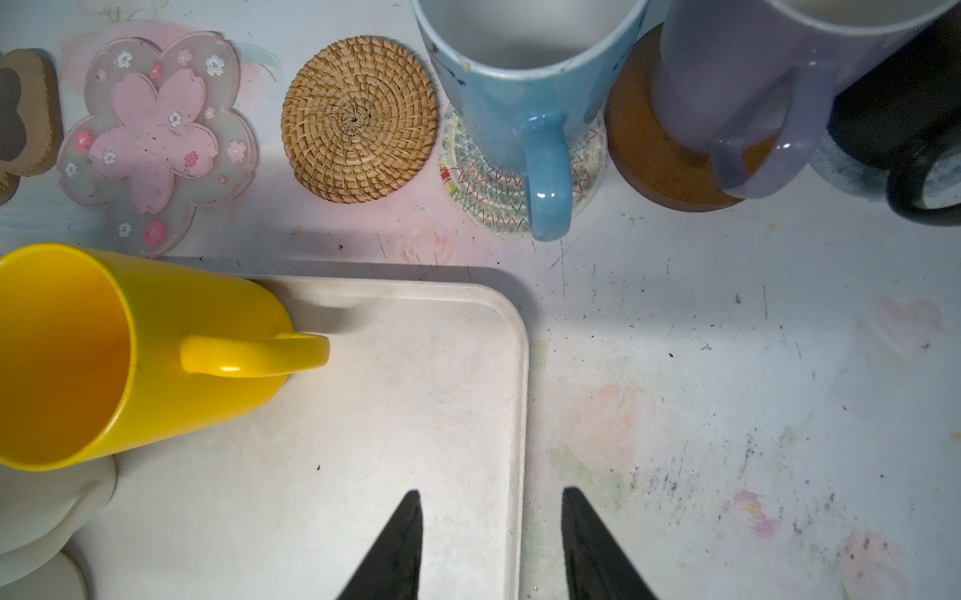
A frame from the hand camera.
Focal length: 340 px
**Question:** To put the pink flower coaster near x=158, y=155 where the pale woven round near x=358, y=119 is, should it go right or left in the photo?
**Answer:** right

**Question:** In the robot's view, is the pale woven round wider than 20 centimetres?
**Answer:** nope

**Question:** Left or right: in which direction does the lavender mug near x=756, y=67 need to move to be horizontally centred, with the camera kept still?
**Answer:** left

